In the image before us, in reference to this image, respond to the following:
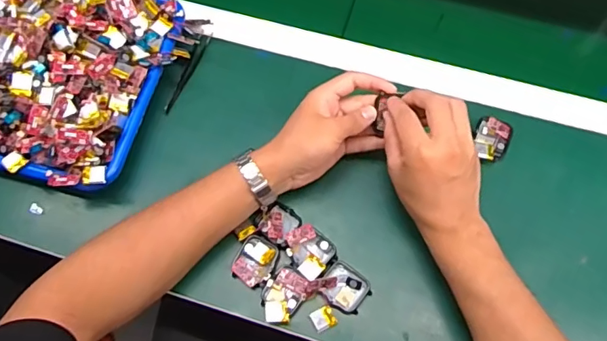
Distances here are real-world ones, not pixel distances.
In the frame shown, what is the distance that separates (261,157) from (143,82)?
0.168m

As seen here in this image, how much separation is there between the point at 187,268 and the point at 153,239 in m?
0.050

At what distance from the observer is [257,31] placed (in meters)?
0.601

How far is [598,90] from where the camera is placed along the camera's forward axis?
0.553 metres

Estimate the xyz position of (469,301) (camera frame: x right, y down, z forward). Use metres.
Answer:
(0.140, 0.111, 0.412)

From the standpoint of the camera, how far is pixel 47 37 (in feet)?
1.589

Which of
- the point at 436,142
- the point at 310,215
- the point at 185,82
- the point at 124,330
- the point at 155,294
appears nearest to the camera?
the point at 436,142

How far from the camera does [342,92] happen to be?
474 mm

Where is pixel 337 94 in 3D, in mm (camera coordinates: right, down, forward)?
(33, -74, 473)

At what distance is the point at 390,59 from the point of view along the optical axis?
0.577m

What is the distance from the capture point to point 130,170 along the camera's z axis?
1.737 ft

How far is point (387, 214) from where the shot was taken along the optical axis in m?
0.495

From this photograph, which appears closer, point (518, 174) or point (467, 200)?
point (467, 200)

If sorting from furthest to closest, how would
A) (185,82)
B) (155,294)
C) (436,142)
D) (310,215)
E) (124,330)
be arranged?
(124,330) > (185,82) > (310,215) > (155,294) > (436,142)

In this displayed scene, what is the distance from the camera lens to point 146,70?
52.5cm

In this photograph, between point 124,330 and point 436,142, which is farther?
point 124,330

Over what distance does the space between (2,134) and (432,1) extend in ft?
1.646

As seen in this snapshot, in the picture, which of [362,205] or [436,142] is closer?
[436,142]

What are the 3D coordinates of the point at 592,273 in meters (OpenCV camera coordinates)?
(0.280, 0.099, 0.470)

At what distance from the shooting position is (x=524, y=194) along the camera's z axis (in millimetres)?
508

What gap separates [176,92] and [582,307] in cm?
47.3

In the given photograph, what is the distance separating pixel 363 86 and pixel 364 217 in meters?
0.132

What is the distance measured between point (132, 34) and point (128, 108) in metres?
0.085
